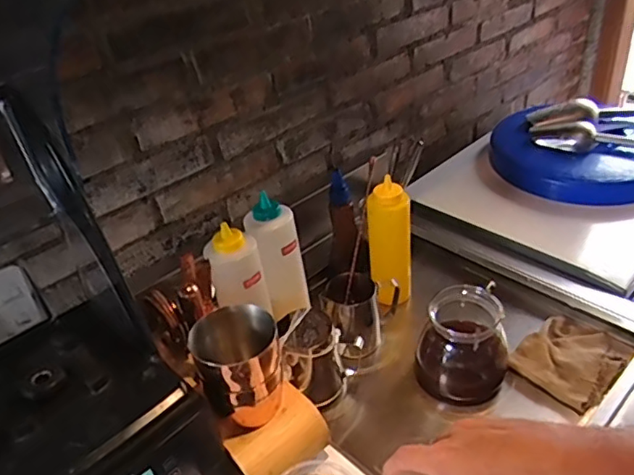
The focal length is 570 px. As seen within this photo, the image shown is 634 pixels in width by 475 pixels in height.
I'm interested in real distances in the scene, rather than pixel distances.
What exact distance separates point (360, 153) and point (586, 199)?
442 mm

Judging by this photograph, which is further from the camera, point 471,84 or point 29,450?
point 471,84

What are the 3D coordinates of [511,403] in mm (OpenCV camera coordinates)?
(259, 221, 739)

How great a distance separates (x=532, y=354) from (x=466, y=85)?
0.73m

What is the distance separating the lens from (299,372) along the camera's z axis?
2.491ft

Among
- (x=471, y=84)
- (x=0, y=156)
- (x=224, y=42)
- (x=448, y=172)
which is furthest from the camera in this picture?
(x=471, y=84)

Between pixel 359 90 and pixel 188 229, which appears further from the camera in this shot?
pixel 359 90

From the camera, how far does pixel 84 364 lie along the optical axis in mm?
588

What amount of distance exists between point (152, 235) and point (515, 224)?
2.269 ft

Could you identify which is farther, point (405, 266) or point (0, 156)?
point (405, 266)

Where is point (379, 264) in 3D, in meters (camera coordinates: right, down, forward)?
(0.098, 0.043, 0.888)

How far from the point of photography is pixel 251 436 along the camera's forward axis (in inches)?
24.89

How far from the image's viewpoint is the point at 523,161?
110.3 cm

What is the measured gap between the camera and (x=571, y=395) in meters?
0.73

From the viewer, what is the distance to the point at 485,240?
0.99 metres

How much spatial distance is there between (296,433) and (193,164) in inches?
16.80

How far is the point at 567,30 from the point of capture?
1.54 meters

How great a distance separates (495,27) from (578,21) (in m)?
0.45

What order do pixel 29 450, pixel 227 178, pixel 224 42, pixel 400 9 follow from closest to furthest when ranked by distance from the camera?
1. pixel 29 450
2. pixel 224 42
3. pixel 227 178
4. pixel 400 9

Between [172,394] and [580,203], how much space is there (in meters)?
0.84

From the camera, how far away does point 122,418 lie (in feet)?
1.76

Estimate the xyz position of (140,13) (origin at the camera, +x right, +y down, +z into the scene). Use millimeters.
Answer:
(-221, -282, 731)

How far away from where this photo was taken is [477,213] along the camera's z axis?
3.793ft
